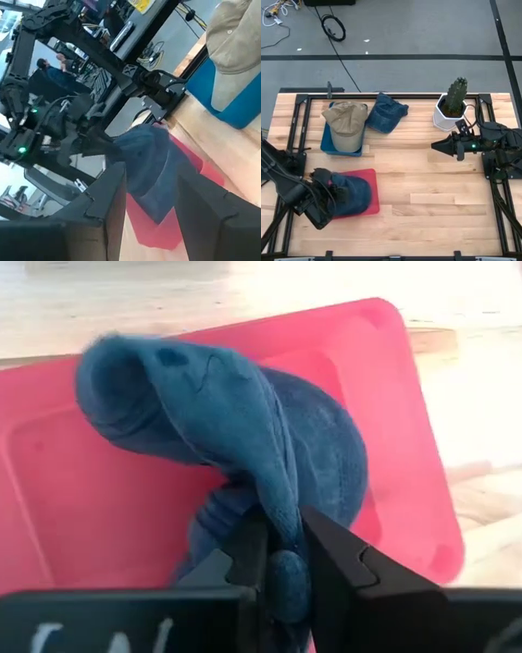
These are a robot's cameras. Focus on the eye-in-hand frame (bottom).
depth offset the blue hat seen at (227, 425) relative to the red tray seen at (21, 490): -0.11 m.
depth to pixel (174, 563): 0.24 m.
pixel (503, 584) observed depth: 0.36 m.
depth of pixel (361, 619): 0.06 m.
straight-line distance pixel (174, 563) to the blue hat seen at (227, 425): 0.17 m.
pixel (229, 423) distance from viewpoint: 0.10 m.
